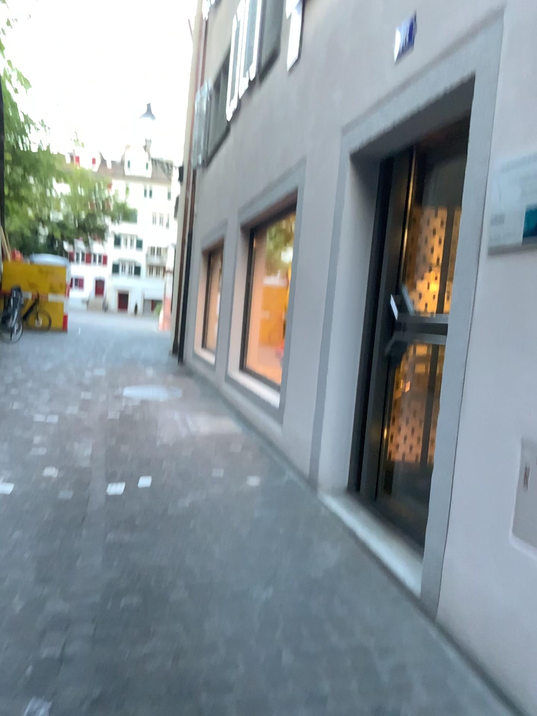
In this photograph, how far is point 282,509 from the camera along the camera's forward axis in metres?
3.46

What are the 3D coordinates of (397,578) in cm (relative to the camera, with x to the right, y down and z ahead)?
(56, 99, 261)

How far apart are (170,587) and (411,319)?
1.95 metres

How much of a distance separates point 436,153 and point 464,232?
4.64 feet

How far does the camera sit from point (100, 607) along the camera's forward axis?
2.32 meters

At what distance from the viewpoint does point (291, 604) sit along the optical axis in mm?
2404

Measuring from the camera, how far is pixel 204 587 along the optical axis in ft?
8.22

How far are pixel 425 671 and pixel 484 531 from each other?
0.52m

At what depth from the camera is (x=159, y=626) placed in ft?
7.25

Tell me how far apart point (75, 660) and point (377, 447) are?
2209 millimetres

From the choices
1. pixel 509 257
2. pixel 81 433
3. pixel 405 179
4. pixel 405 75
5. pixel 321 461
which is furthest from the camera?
pixel 81 433

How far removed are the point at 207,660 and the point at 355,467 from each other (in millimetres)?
1784

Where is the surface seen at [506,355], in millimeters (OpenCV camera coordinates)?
(788, 17, 1979)

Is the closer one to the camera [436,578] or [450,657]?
[450,657]

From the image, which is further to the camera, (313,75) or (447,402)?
(313,75)

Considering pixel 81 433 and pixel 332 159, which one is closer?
pixel 332 159

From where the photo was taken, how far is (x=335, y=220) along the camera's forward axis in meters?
3.78

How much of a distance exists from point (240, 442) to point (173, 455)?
0.73m

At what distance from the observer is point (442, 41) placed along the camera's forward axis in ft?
8.30

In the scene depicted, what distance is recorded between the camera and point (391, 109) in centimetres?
300

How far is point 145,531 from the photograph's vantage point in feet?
10.0

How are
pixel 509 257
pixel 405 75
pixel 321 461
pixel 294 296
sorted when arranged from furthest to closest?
pixel 294 296 > pixel 321 461 > pixel 405 75 > pixel 509 257

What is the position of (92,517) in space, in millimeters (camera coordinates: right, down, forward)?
(-932, 890, 3188)
